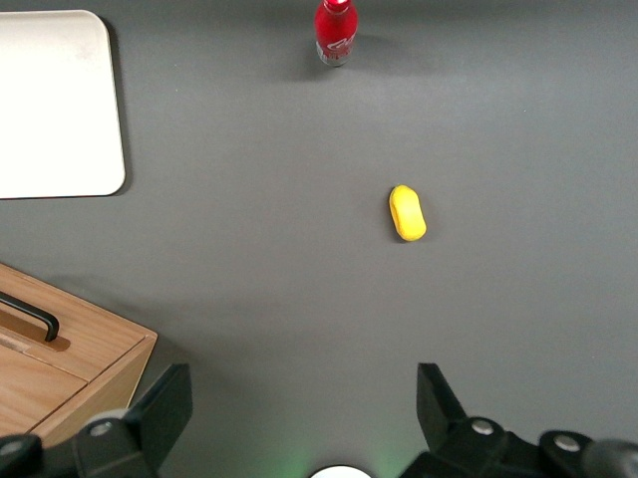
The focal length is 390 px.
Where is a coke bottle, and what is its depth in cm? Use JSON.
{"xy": [336, 30], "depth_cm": 43.0}
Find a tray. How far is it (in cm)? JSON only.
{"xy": [56, 105], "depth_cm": 57.5}
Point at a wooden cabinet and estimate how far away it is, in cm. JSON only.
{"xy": [60, 372], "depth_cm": 45.6}
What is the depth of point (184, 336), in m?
0.64
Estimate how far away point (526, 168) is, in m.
0.59
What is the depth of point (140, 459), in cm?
10.3
